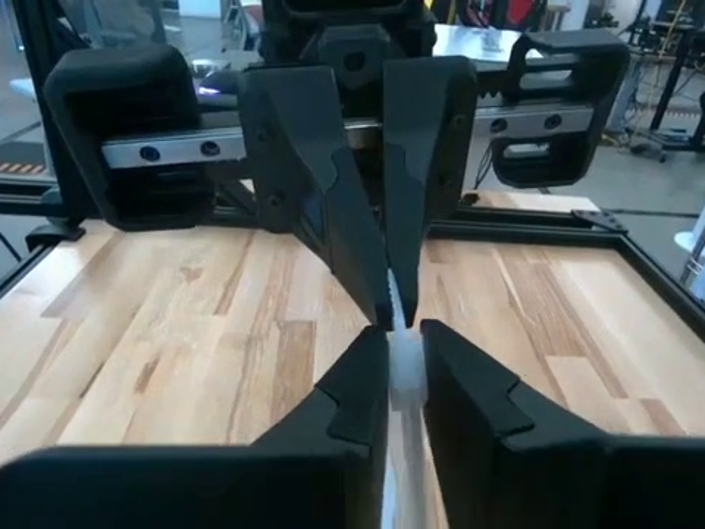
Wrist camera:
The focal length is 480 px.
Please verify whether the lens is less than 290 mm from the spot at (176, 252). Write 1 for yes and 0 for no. 0
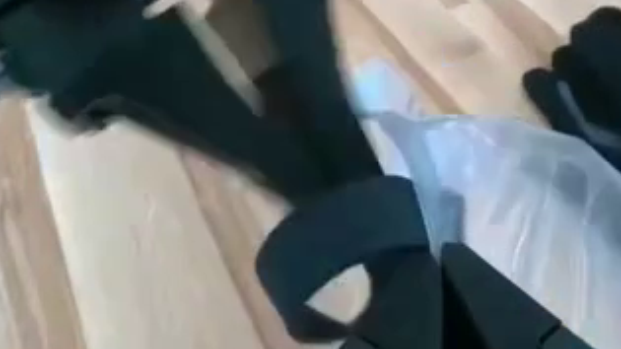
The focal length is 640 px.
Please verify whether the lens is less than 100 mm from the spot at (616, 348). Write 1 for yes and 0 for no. 0
